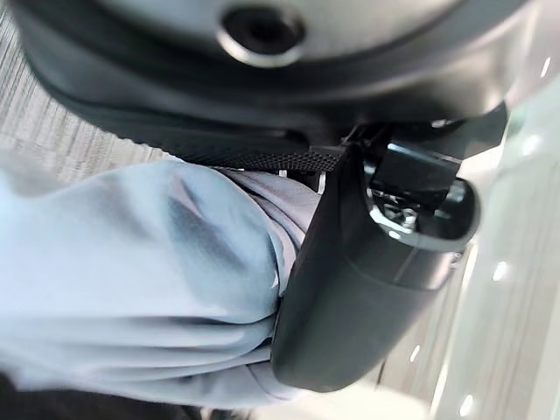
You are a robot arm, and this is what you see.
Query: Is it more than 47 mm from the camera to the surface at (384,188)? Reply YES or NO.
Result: YES
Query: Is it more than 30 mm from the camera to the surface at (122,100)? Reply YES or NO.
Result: YES
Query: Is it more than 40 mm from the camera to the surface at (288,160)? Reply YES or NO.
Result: YES
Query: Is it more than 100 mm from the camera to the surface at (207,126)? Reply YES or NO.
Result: NO
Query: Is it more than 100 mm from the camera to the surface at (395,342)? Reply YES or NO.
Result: NO
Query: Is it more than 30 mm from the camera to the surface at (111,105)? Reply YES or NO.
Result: YES
